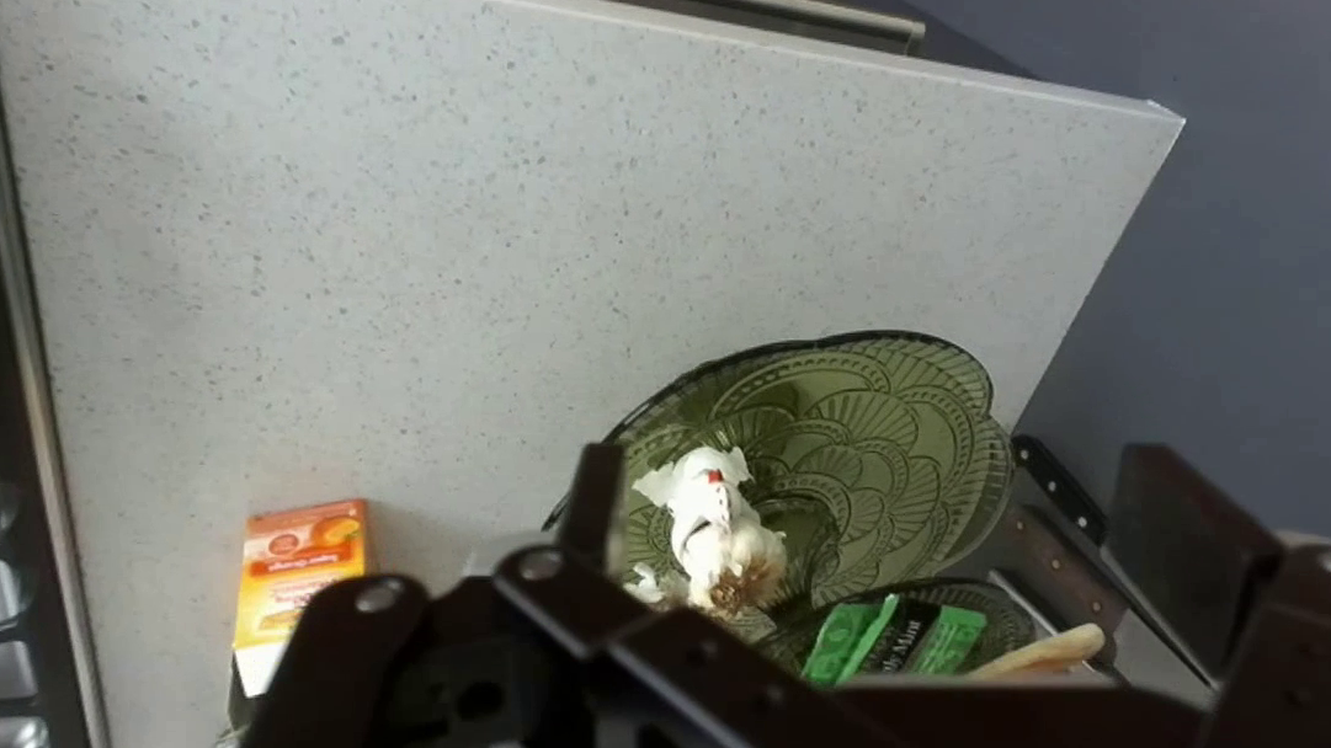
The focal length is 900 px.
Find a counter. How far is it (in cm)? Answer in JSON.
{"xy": [393, 240], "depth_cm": 47.5}
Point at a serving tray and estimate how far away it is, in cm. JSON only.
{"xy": [922, 426], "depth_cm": 53.0}
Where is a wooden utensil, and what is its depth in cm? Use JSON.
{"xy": [1039, 652], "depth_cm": 47.1}
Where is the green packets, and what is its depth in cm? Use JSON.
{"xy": [845, 640], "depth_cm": 40.7}
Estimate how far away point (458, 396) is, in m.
0.545
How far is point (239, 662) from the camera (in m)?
0.466
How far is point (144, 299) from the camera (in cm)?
45.3
